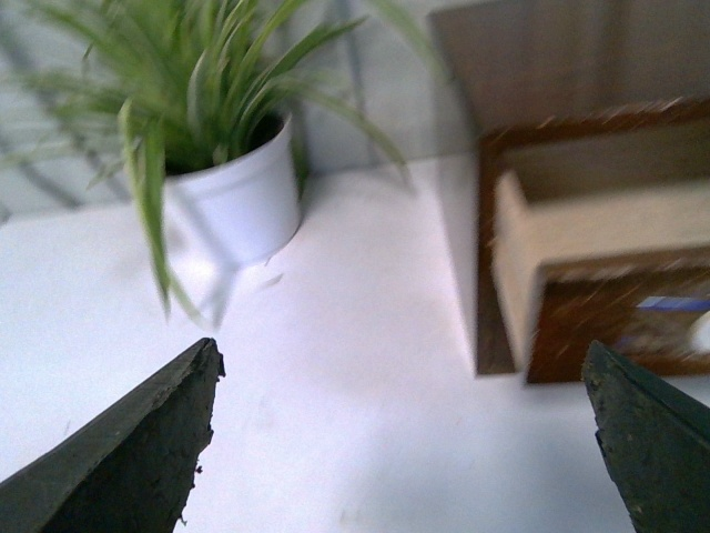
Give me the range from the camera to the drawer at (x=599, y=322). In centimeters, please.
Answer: Approximately 19.2 cm
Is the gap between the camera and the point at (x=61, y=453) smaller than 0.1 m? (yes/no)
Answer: Yes
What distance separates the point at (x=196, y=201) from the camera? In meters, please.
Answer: Approximately 0.456 m
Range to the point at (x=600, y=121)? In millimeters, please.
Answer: Approximately 218 mm
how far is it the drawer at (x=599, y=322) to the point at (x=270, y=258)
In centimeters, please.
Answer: Approximately 41.5 cm
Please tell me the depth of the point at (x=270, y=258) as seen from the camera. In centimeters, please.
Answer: Approximately 54.7 cm
